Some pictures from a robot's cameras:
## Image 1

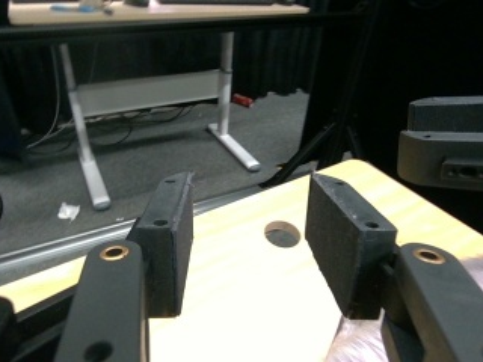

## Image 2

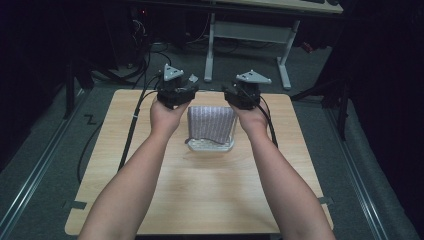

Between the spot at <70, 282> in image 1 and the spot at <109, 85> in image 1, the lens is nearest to the spot at <70, 282> in image 1.
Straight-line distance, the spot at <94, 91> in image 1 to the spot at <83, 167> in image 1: thirty-six centimetres.
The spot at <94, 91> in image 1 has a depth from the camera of one hundred forty-two centimetres.
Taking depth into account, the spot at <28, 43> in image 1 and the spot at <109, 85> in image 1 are seventy-two centimetres apart.
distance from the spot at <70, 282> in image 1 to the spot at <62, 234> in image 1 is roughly ninety-eight centimetres
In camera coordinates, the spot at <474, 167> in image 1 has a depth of fifteen centimetres.
